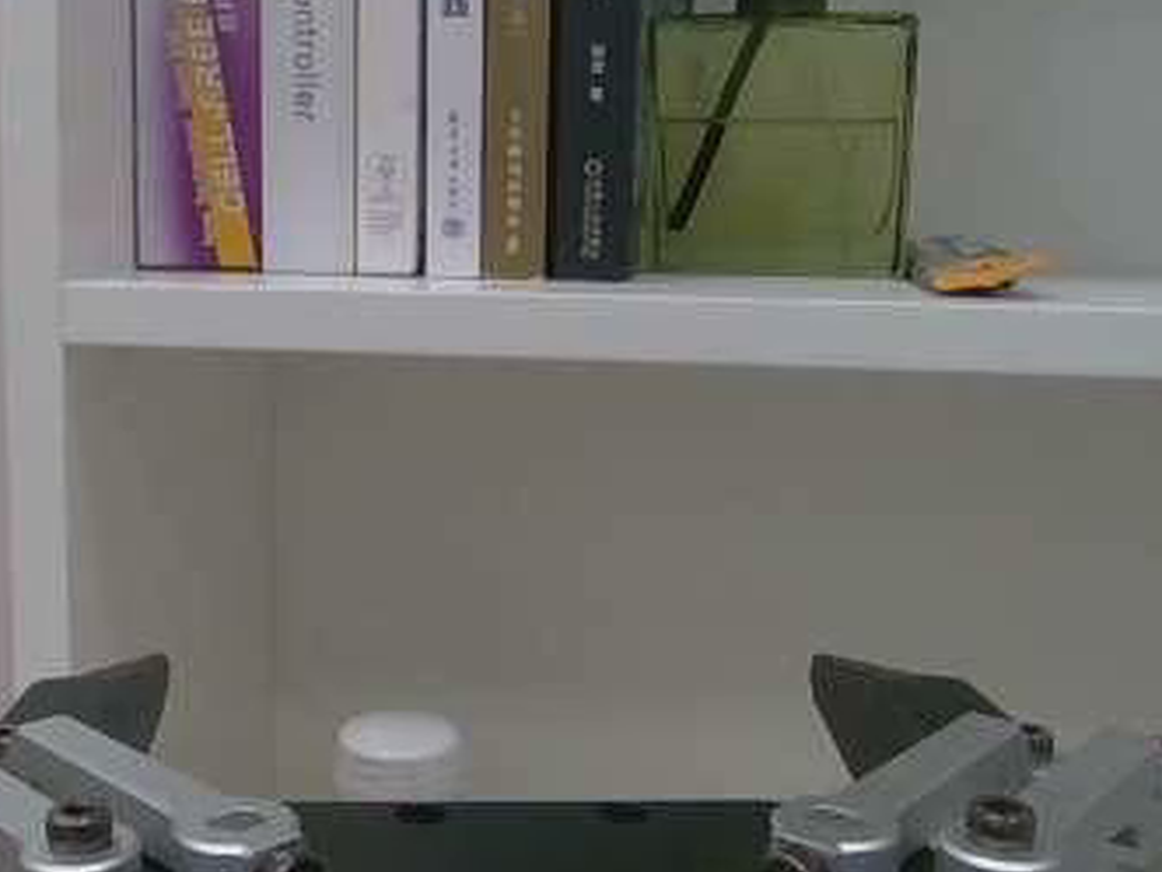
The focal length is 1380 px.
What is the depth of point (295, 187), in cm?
44.0
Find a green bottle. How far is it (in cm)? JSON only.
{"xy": [778, 99], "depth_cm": 46.4}
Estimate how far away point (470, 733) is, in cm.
64.3
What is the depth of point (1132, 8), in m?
0.563
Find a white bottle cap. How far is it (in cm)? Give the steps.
Position in the image: (397, 758)
Edges: (337, 756), (460, 756)
Span in the image = 460 - 337 = 123 px
True span: about 3.8 cm
Depth = focal length * true span / span in the image = 1380 * 3.8 / 123 = 42.6 cm
